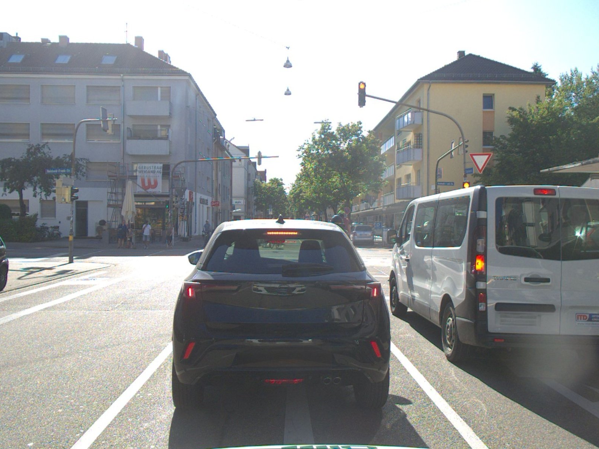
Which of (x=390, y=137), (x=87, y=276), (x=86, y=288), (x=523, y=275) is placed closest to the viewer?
(x=523, y=275)

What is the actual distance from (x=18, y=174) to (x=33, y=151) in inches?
372

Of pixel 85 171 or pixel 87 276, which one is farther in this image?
pixel 85 171

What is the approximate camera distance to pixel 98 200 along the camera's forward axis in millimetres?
46580

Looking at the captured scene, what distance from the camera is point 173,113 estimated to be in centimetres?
4664

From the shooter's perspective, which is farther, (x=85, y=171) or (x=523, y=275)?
(x=85, y=171)

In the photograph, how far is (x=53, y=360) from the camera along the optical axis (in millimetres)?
6789

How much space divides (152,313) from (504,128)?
42.3m

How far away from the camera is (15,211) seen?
46.6 meters

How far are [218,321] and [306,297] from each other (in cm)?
72

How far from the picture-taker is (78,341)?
779 cm

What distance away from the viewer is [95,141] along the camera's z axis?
46.8 meters

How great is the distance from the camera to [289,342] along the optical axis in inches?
174

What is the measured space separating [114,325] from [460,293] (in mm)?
5192

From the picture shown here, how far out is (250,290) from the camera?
4501mm

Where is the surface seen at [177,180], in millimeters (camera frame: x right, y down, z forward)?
(-9361, -3243, 46181)

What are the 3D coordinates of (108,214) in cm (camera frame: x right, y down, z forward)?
(-1476, -75, 4660)

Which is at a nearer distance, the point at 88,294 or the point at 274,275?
the point at 274,275

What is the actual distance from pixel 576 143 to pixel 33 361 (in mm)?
37916

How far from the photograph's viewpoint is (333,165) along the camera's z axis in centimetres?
5354

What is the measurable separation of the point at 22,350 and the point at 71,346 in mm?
586

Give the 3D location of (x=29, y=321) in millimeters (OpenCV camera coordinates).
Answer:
(-4249, 1452, 9492)

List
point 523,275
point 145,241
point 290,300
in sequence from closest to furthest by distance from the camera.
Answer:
point 290,300 → point 523,275 → point 145,241
